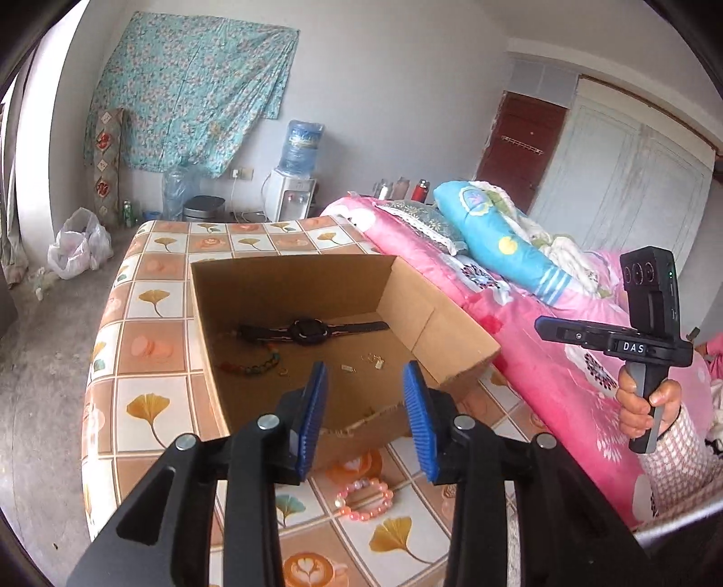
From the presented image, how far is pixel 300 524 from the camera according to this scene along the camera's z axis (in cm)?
18.6

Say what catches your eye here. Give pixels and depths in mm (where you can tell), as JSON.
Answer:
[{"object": "multicoloured bead bracelet", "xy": [252, 369]}, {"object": "cardboard box", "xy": [289, 289], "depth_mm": 359}, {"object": "pink bead bracelet", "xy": [364, 499]}, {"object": "black wristwatch", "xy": [310, 331], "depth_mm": 377}]

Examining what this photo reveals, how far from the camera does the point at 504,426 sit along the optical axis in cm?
34.0

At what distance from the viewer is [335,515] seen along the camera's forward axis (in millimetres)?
203

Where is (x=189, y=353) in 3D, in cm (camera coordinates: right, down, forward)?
(-21.5, 6.2, 29.5)

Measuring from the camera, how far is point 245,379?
11.55 inches

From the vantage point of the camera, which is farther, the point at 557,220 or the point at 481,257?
the point at 557,220

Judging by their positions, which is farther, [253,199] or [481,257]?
[253,199]

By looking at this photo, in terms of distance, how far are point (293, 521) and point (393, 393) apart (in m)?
0.207

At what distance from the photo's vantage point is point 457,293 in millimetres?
567

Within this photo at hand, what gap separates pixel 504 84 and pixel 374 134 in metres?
1.936

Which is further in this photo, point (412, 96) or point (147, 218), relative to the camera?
point (412, 96)

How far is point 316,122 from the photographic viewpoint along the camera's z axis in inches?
67.69

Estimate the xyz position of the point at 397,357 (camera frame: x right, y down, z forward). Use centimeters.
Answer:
(5.3, 8.0, 40.8)

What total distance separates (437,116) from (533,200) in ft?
4.245

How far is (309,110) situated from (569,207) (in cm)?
248.4

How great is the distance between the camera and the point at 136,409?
20.5 cm

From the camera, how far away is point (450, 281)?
59.3 centimetres
